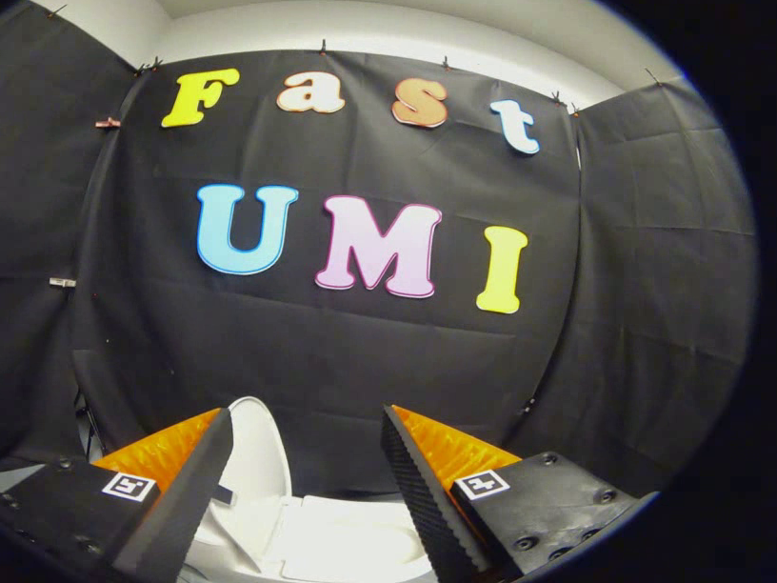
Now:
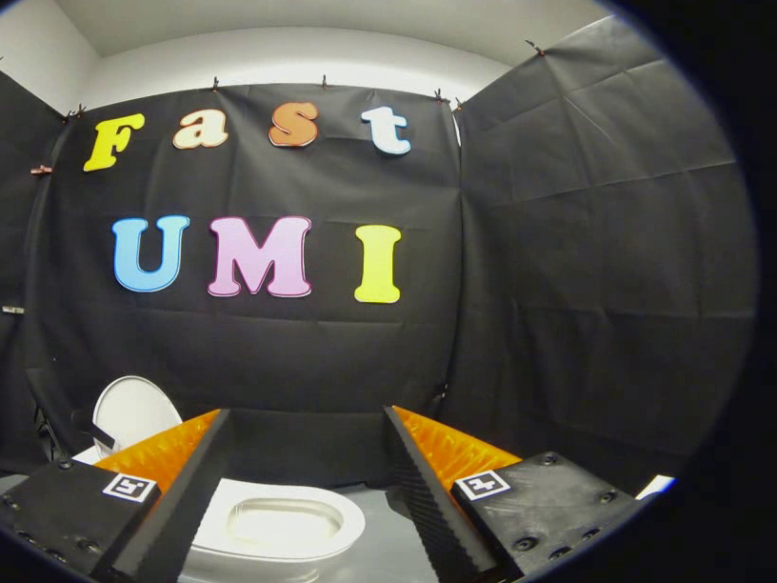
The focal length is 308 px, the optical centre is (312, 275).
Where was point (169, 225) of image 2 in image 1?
[272, 197]
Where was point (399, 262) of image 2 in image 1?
[523, 270]
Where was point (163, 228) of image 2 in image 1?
[264, 199]
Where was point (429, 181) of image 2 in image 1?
[554, 187]
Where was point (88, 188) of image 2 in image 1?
[167, 145]
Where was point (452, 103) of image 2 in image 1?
[569, 108]
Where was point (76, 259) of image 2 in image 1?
[146, 228]
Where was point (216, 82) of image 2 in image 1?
[324, 45]
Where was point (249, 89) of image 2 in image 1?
[364, 57]
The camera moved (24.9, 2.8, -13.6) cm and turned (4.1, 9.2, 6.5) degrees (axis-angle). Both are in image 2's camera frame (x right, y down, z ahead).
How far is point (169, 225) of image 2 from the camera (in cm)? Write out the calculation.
Match in image 1: (272, 197)
Lens distortion: too large to triangulate
Depth: about 111.4 cm
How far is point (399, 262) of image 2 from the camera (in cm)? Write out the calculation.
Match in image 1: (523, 270)
Lens distortion: too large to triangulate
Depth: about 112.8 cm
